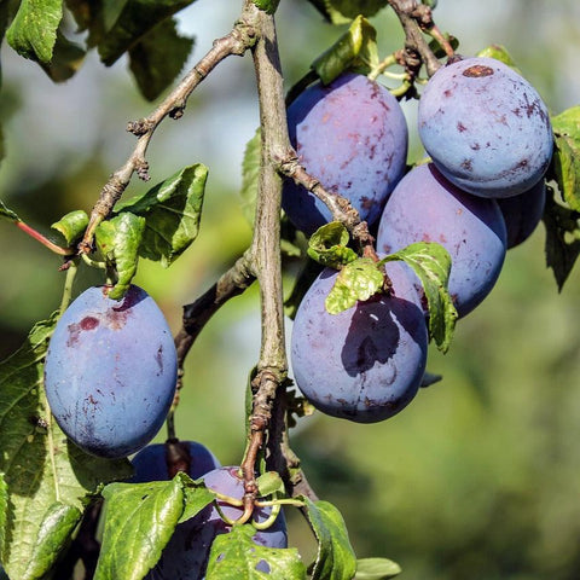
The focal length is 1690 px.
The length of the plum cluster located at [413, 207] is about 0.12 m.
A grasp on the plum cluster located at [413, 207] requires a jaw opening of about 0.07 m.
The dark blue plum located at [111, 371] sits 0.47 m from the camera.
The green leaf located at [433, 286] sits 0.47 m from the camera.
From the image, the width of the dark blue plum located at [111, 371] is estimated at 0.04 m.
